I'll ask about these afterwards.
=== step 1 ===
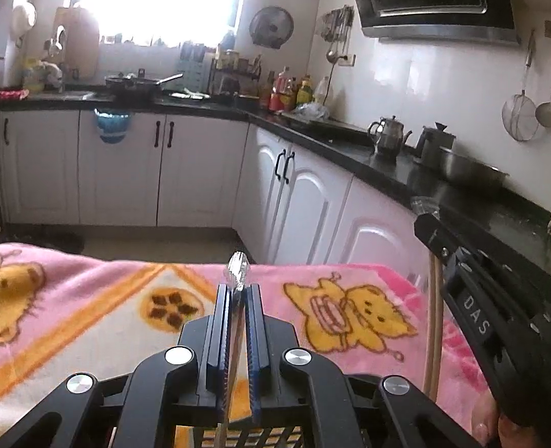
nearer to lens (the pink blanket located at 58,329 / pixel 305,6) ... The pink blanket located at 58,329.
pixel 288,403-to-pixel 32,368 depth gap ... 0.2 m.
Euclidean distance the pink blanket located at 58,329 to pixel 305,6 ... 2.3 m.
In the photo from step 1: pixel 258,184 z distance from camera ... 1.4 m.
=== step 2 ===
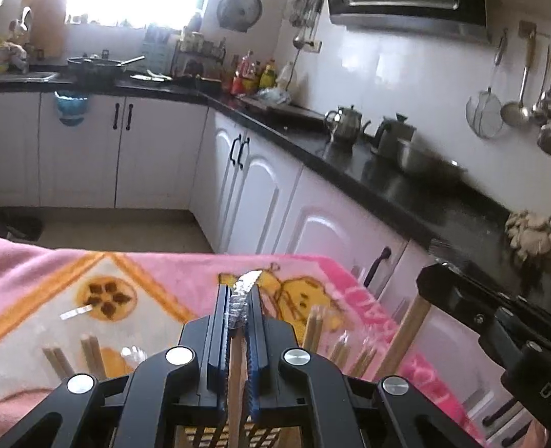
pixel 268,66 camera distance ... 1.7 m.
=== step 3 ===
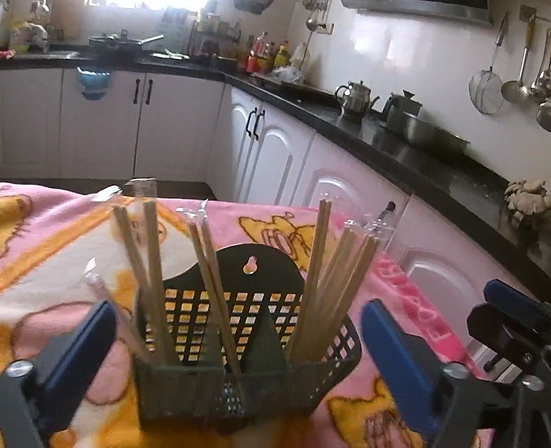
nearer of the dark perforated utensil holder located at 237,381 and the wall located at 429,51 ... The dark perforated utensil holder.
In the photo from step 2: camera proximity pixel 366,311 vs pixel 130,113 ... Pixel 366,311.
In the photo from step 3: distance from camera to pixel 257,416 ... 0.3 m.
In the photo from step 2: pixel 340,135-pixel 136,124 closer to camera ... Pixel 340,135.
